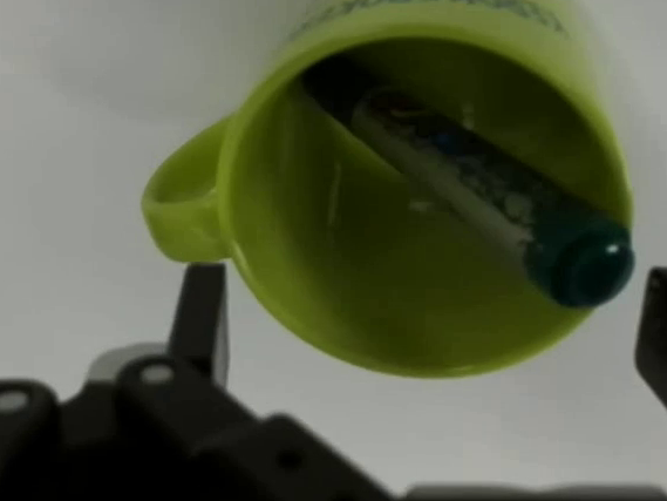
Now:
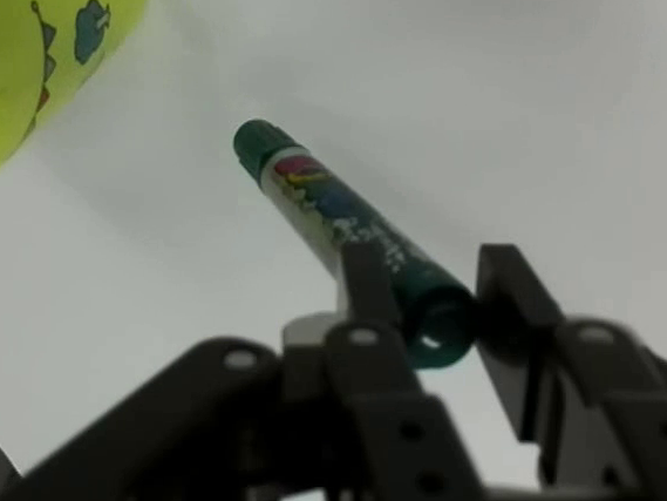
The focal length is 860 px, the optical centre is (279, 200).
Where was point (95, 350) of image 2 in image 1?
out of view
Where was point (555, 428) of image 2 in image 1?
on the gripper
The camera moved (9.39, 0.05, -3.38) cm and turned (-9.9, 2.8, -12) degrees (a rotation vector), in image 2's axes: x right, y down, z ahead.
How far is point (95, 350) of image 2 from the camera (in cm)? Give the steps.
Same point in image 1: out of view, so can't triangulate
Estimated depth ≈ 41.3 cm
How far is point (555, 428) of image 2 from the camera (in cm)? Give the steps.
Same point in image 1: it moves with the camera, so can't triangulate
Estimated depth ≈ 12.9 cm
